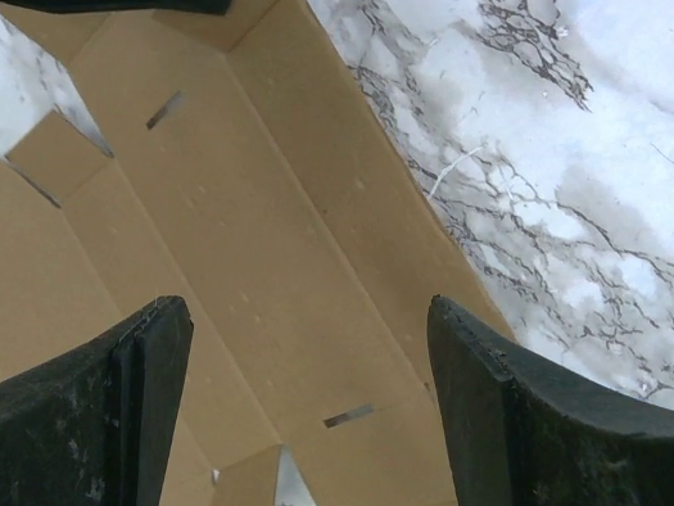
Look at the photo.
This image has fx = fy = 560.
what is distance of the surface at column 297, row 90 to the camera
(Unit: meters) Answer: Somewhere near 0.243 meters.
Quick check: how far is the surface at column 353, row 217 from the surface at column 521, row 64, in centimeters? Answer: My estimate is 11.0 centimeters.
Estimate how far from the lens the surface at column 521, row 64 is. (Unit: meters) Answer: It's roughly 0.264 meters from the lens.
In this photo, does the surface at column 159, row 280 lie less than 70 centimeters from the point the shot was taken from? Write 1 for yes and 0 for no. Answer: 1
